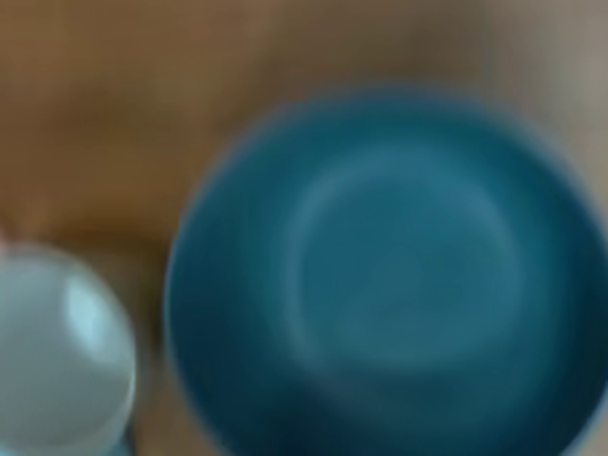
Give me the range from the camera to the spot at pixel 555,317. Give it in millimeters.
353 mm
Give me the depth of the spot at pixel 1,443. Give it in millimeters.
339 mm
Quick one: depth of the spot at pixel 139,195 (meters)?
0.400 m
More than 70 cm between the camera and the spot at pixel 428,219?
no
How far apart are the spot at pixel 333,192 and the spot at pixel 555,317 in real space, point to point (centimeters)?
10.7 cm
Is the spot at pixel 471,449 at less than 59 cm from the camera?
yes
